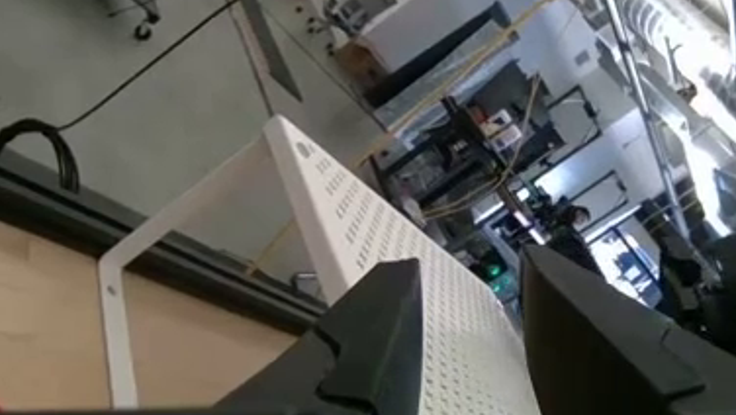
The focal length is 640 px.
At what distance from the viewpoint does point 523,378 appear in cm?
46.8

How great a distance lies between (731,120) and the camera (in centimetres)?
342.6

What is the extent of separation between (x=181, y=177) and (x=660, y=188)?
2865 mm

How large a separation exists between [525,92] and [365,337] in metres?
3.57

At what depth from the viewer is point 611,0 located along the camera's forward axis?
360.0 cm

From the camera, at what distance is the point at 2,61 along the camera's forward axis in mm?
1785

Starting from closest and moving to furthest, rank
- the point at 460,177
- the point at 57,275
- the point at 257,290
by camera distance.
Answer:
the point at 57,275
the point at 257,290
the point at 460,177

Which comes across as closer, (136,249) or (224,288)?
(136,249)

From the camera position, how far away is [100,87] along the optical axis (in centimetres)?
216.1

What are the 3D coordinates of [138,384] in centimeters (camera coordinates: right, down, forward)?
(-11.8, 9.1, 34.0)

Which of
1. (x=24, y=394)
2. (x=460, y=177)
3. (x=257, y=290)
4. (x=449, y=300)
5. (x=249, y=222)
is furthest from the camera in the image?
(x=460, y=177)

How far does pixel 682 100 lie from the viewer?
369.3cm

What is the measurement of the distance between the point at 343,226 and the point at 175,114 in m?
2.38

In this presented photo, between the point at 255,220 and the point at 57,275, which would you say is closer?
the point at 57,275

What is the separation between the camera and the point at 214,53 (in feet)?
10.90

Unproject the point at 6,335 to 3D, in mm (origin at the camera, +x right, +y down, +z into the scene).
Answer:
(-157, 55, 289)

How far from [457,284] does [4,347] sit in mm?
290

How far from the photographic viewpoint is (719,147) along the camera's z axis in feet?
11.95

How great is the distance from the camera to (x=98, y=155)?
6.296ft

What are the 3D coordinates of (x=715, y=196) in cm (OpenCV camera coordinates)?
(207.9, -6.1, 366.6)

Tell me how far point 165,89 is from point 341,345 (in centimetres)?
270.1

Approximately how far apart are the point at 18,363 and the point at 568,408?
0.27m

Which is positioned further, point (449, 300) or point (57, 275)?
point (449, 300)
